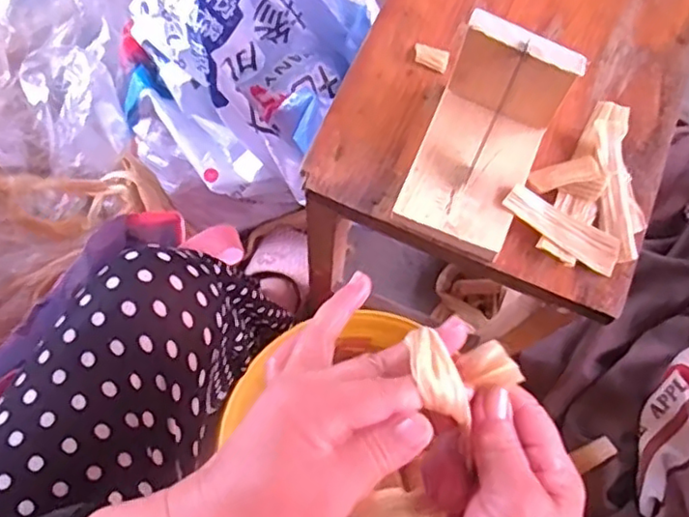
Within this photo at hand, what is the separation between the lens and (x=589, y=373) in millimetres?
666

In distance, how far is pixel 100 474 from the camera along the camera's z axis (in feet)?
1.134

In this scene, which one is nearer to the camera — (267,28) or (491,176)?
(491,176)

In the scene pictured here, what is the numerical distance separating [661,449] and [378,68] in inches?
18.00

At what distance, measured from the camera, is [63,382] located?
1.152 ft

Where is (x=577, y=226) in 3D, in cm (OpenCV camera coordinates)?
(15.8, -2.2, 42.5)

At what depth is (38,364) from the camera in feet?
1.182

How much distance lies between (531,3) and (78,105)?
53.8 centimetres

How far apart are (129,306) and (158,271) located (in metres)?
0.028

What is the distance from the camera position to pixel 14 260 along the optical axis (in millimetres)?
697

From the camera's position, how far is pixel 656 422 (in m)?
0.619

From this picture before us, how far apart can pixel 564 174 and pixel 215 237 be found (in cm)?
28.6

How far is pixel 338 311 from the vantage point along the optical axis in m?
0.339

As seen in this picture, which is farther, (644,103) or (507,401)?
(644,103)

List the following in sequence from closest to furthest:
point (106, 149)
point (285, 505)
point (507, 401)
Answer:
point (285, 505) < point (507, 401) < point (106, 149)

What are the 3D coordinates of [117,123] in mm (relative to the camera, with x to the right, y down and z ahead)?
(-281, -168, 788)

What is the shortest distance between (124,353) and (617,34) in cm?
42.6

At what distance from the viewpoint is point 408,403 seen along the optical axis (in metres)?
0.283

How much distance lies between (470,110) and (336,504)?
29.0 centimetres

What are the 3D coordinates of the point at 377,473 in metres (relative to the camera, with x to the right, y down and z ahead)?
(0.014, 0.094, 0.275)

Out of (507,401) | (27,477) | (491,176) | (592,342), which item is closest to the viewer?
(507,401)

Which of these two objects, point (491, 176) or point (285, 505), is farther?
point (491, 176)

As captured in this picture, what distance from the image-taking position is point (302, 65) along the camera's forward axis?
0.723 meters
